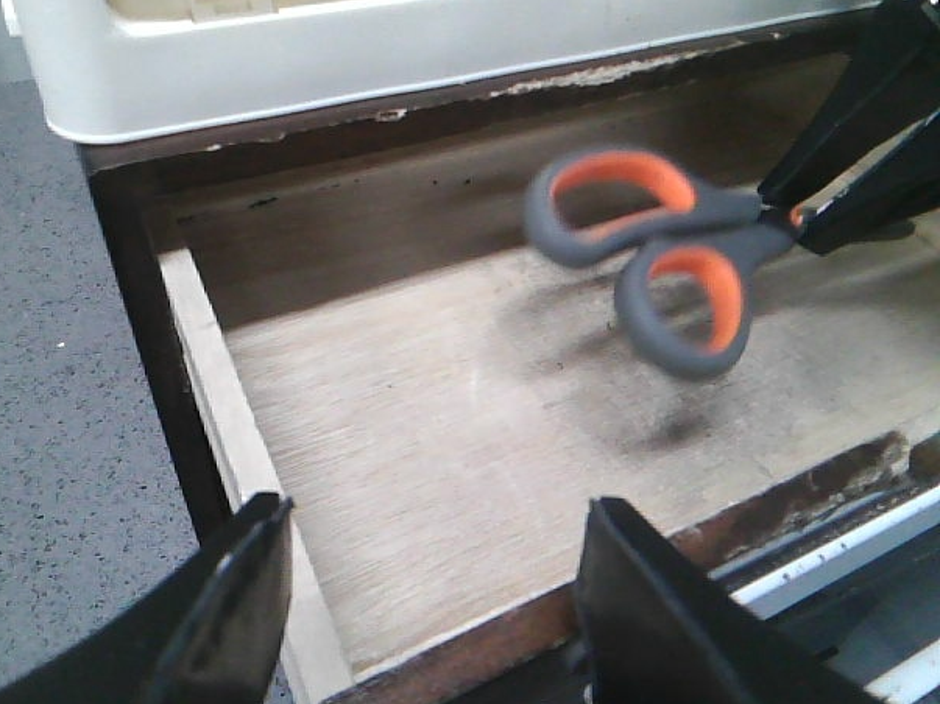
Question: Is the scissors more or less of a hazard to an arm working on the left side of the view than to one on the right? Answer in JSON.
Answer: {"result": "less"}

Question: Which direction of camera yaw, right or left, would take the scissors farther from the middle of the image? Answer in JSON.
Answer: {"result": "left"}

